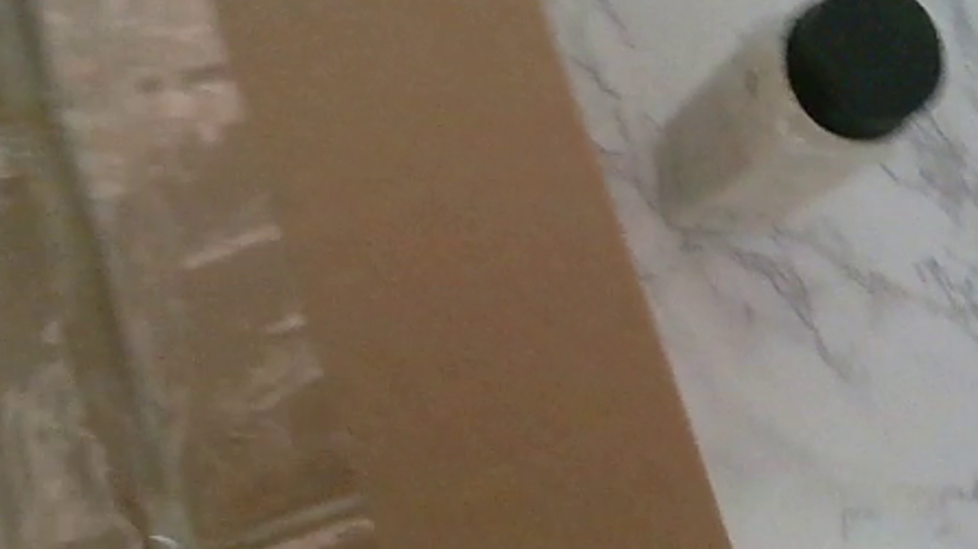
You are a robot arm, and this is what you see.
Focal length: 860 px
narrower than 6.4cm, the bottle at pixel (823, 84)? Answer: yes
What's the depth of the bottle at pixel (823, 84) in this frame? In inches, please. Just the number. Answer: 8.8
